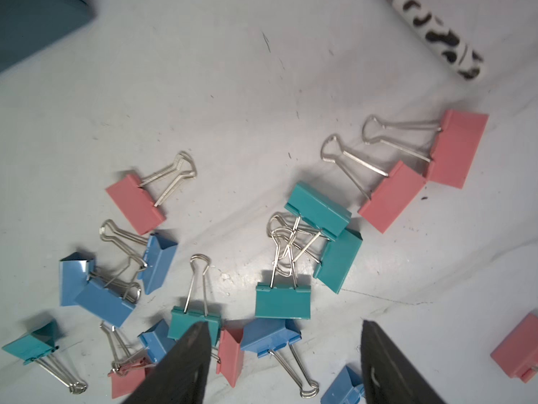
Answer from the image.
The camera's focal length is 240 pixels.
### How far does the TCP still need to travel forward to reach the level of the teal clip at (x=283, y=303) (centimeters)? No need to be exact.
It's 9 centimetres.

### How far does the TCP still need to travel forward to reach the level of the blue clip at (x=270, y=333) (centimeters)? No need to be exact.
It's 8 centimetres.

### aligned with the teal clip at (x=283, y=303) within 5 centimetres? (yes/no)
no

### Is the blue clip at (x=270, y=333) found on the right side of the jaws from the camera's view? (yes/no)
no

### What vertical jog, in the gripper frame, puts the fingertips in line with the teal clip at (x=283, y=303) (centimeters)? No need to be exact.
Go 9 centimetres down.

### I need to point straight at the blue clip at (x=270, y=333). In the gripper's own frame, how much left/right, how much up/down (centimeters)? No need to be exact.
You'd move 1 centimetre left and 12 centimetres down.

